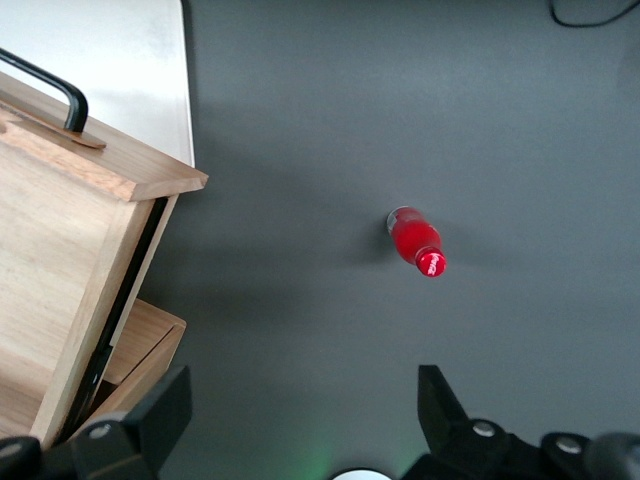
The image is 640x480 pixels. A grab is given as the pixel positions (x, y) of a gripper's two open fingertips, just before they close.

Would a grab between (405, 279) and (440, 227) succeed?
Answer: Yes

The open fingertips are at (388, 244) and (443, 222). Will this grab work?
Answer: No

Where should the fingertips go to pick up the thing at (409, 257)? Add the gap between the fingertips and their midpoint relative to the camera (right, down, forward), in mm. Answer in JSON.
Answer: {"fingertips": [[399, 267], [452, 242]], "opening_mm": 61, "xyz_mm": [107, 16, 408]}

